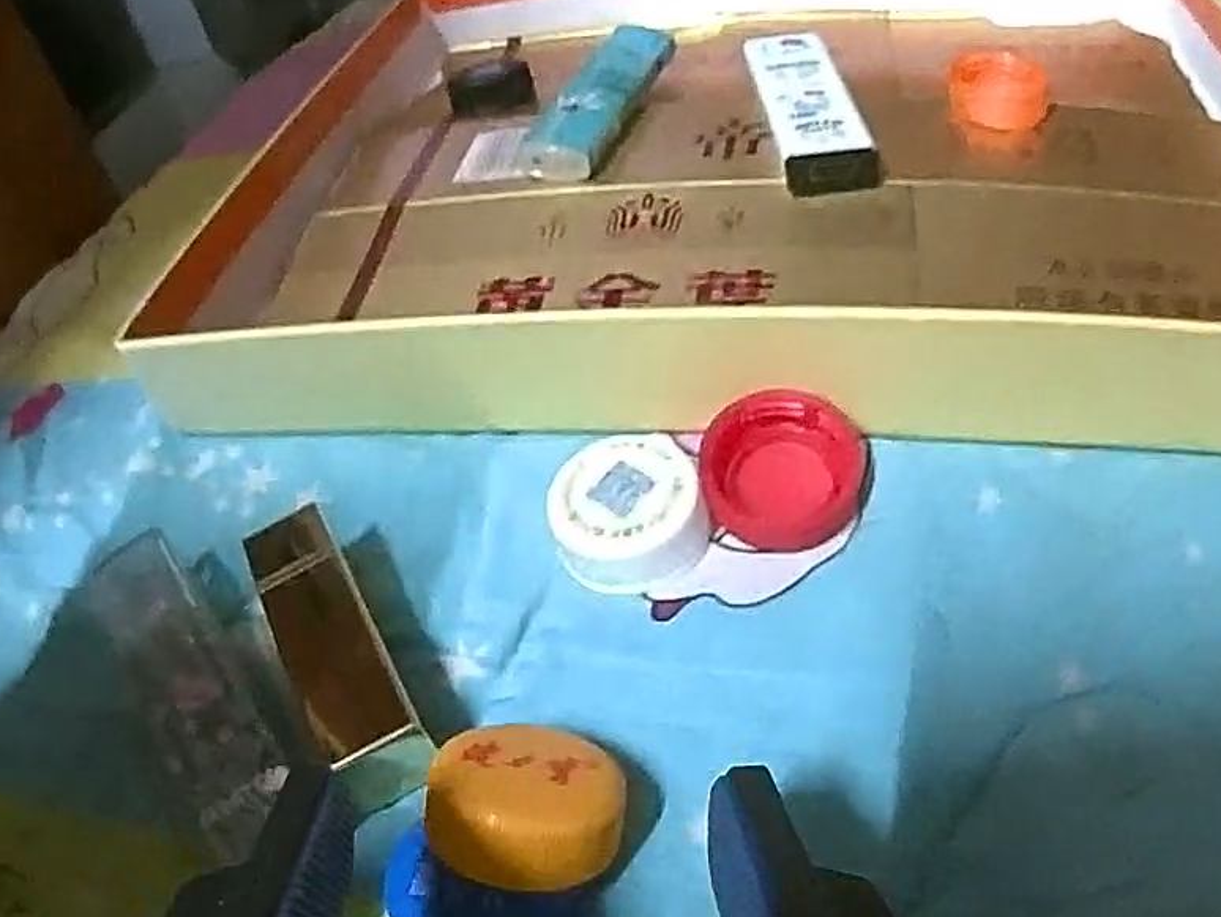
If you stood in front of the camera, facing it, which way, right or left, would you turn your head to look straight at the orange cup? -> left
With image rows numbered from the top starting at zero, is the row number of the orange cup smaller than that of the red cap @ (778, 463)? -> yes
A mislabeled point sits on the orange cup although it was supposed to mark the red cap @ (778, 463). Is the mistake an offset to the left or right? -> right
